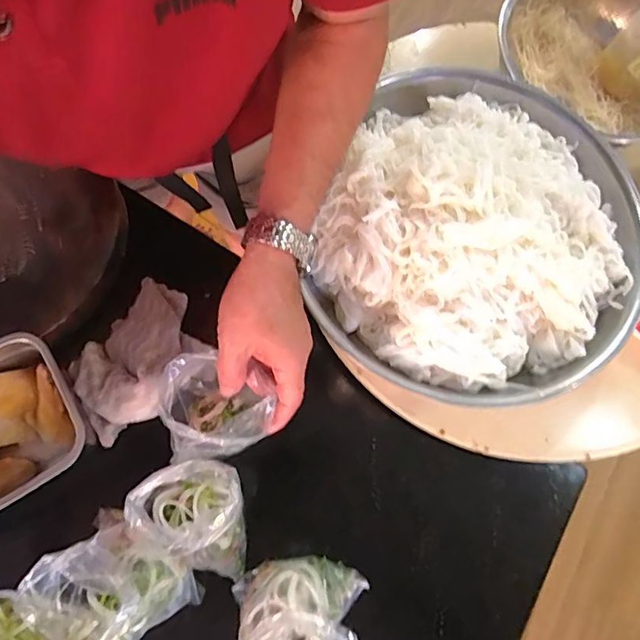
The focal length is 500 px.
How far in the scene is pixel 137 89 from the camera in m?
0.313

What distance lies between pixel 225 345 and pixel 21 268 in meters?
0.329

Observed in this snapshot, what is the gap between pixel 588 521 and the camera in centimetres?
113.3

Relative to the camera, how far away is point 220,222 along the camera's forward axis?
0.840m

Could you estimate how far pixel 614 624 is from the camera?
1117 mm

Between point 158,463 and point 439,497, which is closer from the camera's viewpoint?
point 439,497

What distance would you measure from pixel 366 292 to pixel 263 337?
12.5cm

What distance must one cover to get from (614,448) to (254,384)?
0.404 meters

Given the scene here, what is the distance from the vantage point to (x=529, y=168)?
491 mm

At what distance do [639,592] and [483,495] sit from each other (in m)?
0.868

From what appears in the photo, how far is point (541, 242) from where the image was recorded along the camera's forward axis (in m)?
0.460

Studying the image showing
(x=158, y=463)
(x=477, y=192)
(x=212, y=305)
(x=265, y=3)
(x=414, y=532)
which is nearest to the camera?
(x=265, y=3)

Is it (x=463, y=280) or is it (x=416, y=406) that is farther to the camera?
(x=416, y=406)

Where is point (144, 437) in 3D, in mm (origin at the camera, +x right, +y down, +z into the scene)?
(-244, 164, 705)

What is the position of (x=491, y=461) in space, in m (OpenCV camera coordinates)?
(0.192, 0.157, 0.566)

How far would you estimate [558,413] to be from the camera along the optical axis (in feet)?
1.823

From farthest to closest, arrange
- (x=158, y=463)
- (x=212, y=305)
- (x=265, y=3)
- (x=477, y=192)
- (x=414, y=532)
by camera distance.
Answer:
(x=158, y=463)
(x=212, y=305)
(x=414, y=532)
(x=477, y=192)
(x=265, y=3)

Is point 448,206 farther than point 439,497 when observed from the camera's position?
No

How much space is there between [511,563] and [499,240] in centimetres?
34.8

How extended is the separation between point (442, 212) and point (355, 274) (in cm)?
9.5

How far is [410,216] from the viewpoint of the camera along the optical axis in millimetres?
456

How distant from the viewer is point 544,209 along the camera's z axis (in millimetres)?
495

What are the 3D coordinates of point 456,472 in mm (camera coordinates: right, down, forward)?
(152, 170, 566)
